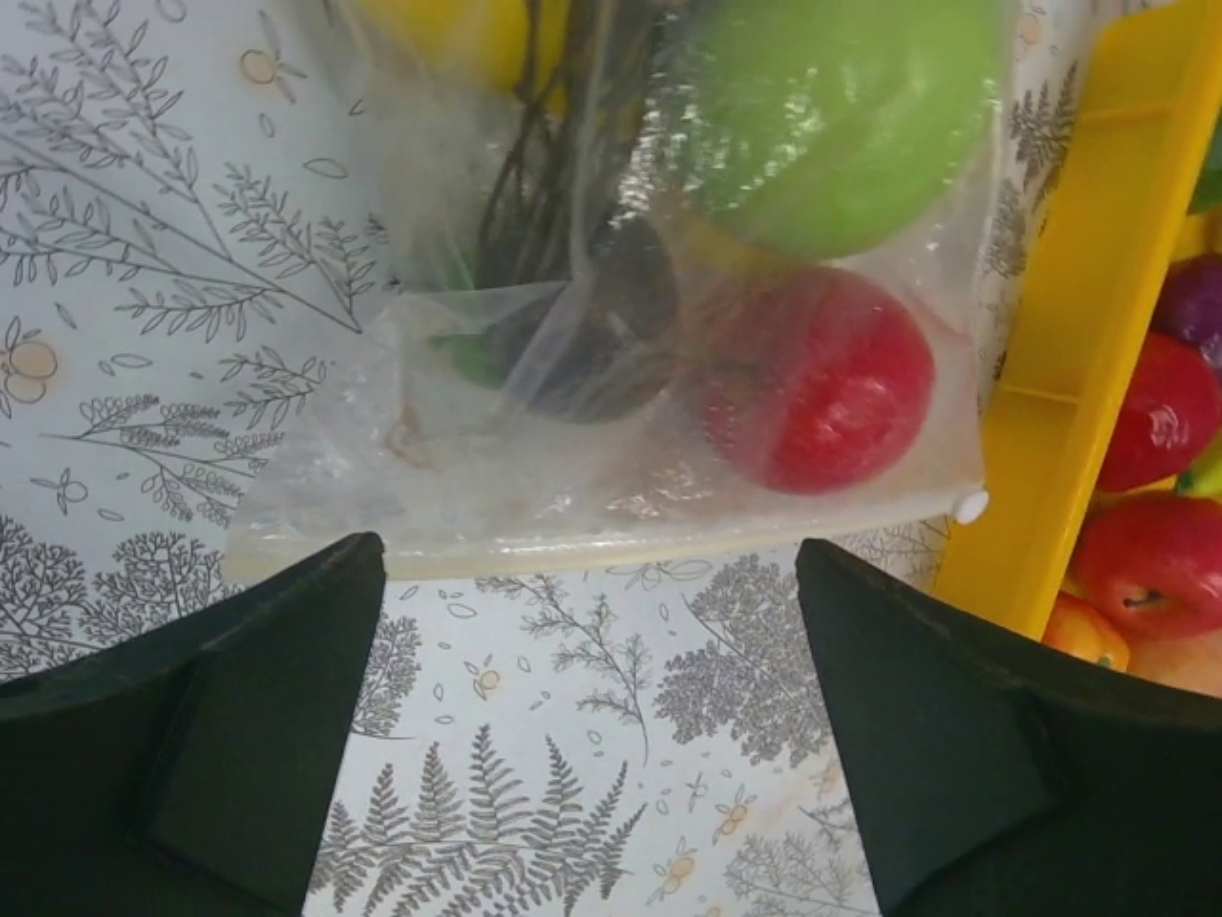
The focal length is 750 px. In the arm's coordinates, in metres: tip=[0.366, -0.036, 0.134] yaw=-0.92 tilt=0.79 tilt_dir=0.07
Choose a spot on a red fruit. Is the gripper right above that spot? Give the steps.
Red fruit: at (1169, 421)
Spot straight below the gripper: (424, 448)
Gap right in the image ~ 0.305 m
Gap up in the image ~ -0.004 m
Image right, in the arm's axes = (cos(yaw), sin(yaw)) = (cos(-0.92), sin(-0.92)) = (0.606, -0.796)
Image up, in the arm's axes = (-sin(yaw), cos(yaw)) = (0.796, 0.606)
Move = gap right * image right + gap up * image up = 0.305 * (0.606, -0.796) + (-0.004) * (0.796, 0.606) = (0.182, -0.245) m
New position = tip + move = (0.366, -0.036) + (0.182, -0.245) = (0.548, -0.281) m
Length of the move = sqrt(0.182**2 + (-0.245)**2) = 0.305 m
Lined up (within 0.02 m)? 0.305 >= 0.02, so no
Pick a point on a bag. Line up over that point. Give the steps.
Bag: at (684, 228)
Spot straight below the gripper: (424, 448)
Gap right in the image ~ 0.027 m
Gap up in the image ~ 0.064 m
Image right, in the arm's axes = (cos(yaw), sin(yaw)) = (cos(-0.92), sin(-0.92)) = (0.606, -0.796)
Image up, in the arm's axes = (-sin(yaw), cos(yaw)) = (0.796, 0.606)
Move = gap right * image right + gap up * image up = 0.027 * (0.606, -0.796) + 0.064 * (0.796, 0.606) = (0.067, 0.017) m
New position = tip + move = (0.366, -0.036) + (0.067, 0.017) = (0.433, -0.019) m
Length of the move = sqrt(0.067**2 + 0.017**2) = 0.069 m
Already lined up (within 0.02 m)? 0.069 >= 0.02, so no
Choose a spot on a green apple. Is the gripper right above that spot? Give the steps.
Green apple: at (833, 115)
Spot straight below the gripper: (424, 448)
Gap right in the image ~ 0.055 m
Gap up in the image ~ 0.086 m
Image right, in the arm's axes = (cos(yaw), sin(yaw)) = (cos(-0.92), sin(-0.92)) = (0.606, -0.796)
Image up, in the arm's axes = (-sin(yaw), cos(yaw)) = (0.796, 0.606)
Move = gap right * image right + gap up * image up = 0.055 * (0.606, -0.796) + 0.086 * (0.796, 0.606) = (0.102, 0.008) m
New position = tip + move = (0.366, -0.036) + (0.102, 0.008) = (0.468, -0.028) m
Length of the move = sqrt(0.102**2 + 0.008**2) = 0.102 m
Lined up (within 0.02 m)? 0.102 >= 0.02, so no
